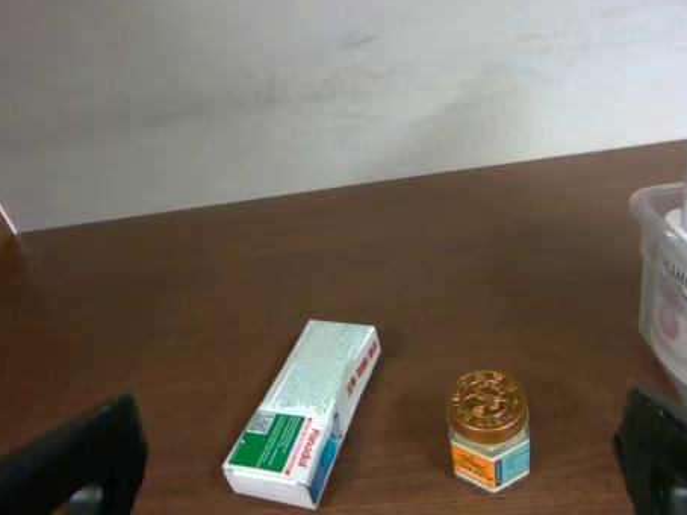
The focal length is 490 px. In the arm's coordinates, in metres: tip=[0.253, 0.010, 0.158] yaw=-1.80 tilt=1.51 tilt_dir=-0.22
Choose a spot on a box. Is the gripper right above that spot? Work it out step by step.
Box: pixel (279, 464)
Where the gripper would land: below the image
Error right in the image ≈ -0.076 m
Error up in the image ≈ 0.096 m
Image right, in the arm's axes = (cos(yaw), sin(yaw)) = (cos(-1.80), sin(-1.80)) = (-0.227, -0.974)
Image up, in the arm's axes = (-sin(yaw), cos(yaw)) = (0.974, -0.227)
Move = error right * image right + error up * image up = -0.076 * (-0.227, -0.974) + 0.096 * (0.974, -0.227) = (0.111, 0.052) m
New position = tip + move = (0.253, 0.010) + (0.111, 0.052) = (0.364, 0.062) m
Distance to move = sqrt(0.111^2 + 0.052^2) = 0.123 m
Lined up (within 0.02 m)? 0.123 >= 0.02, so no
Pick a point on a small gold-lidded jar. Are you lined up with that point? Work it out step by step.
Small gold-lidded jar: pixel (486, 400)
Where the gripper would land: below the image
Error right in the image ≈ 0.032 m
Error up in the image ≈ 0.105 m
Image right, in the arm's axes = (cos(yaw), sin(yaw)) = (cos(-1.80), sin(-1.80)) = (-0.227, -0.974)
Image up, in the arm's axes = (-sin(yaw), cos(yaw)) = (0.974, -0.227)
Move = error right * image right + error up * image up = 0.032 * (-0.227, -0.974) + 0.105 * (0.974, -0.227) = (0.095, -0.055) m
New position = tip + move = (0.253, 0.010) + (0.095, -0.055) = (0.348, -0.045) m
Distance to move = sqrt(0.095^2 + (-0.055)^2) = 0.110 m
Lined up (within 0.02 m)? 0.110 >= 0.02, so no
